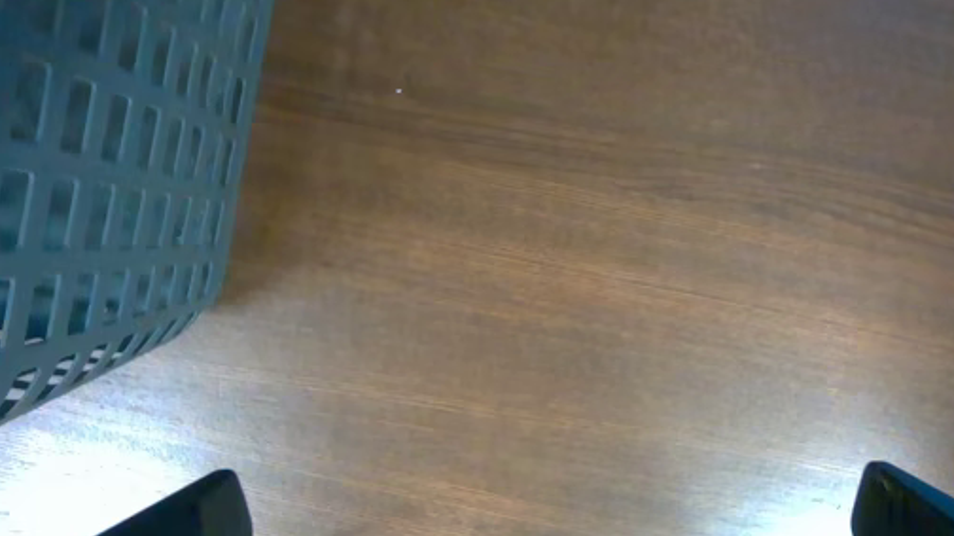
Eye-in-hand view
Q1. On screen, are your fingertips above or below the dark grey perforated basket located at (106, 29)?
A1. The fingertips appear below the dark grey perforated basket located at (106, 29) in the photo.

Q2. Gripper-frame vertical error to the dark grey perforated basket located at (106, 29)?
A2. Move 5.8 cm up.

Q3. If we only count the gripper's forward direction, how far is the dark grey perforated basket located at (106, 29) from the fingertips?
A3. 17.4 cm forward.

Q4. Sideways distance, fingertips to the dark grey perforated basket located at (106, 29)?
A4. Approximately 16.8 cm left.

